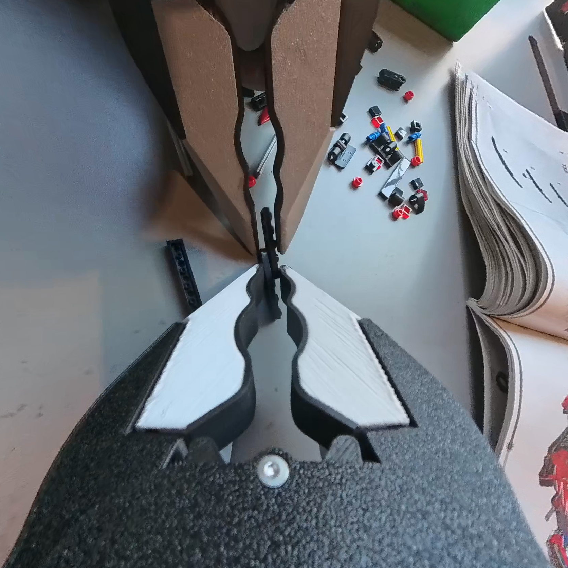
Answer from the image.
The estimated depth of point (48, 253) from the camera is 12.0 centimetres.
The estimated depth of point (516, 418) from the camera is 16.7 centimetres.
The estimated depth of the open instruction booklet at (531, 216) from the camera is 20.5 centimetres.
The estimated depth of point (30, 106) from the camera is 13.4 centimetres.
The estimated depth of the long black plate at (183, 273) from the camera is 13.7 centimetres.
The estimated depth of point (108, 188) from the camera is 13.8 centimetres.
